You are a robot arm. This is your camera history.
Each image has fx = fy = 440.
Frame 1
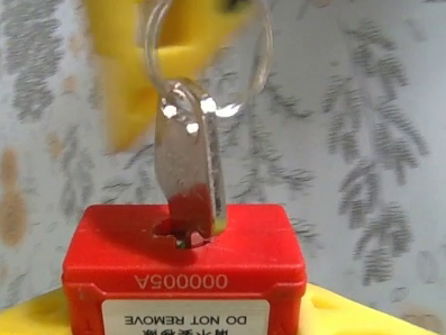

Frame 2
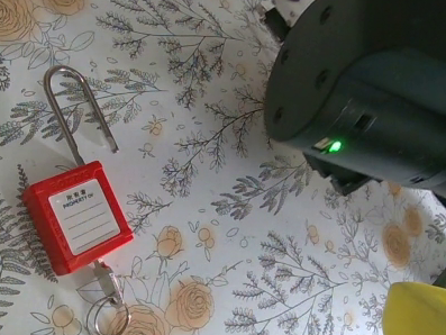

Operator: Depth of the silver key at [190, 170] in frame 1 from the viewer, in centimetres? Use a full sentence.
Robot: Measured from the camera, the silver key at [190, 170] in frame 1 is 7.2 cm away.
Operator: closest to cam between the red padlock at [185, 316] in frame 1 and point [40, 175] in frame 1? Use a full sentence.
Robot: Looking at the red padlock at [185, 316] in frame 1 and point [40, 175] in frame 1, what sits nearer the lens is the red padlock at [185, 316] in frame 1.
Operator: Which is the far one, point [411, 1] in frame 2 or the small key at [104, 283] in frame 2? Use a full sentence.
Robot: Between point [411, 1] in frame 2 and the small key at [104, 283] in frame 2, the object deeper in the scene is the small key at [104, 283] in frame 2.
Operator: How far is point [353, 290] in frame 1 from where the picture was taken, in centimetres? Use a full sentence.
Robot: Point [353, 290] in frame 1 has a depth from the camera of 18.4 cm.
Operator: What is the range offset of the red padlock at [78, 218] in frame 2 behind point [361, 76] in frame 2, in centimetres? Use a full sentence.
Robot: The extra depth of the red padlock at [78, 218] in frame 2 over point [361, 76] in frame 2 is 7.2 cm.
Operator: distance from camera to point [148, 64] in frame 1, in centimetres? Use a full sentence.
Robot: The scene depth at point [148, 64] in frame 1 is 7.1 cm.
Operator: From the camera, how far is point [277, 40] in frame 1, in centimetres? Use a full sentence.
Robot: Looking through the camera, point [277, 40] in frame 1 is about 21.1 cm away.
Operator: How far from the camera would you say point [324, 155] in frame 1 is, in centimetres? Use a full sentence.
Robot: Point [324, 155] in frame 1 lies at roughly 19.5 cm from the camera.
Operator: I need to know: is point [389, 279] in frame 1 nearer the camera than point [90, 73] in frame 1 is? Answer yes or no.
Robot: yes
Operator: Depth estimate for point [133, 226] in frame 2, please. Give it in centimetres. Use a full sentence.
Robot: The range from the camera to point [133, 226] in frame 2 is 24.5 cm.
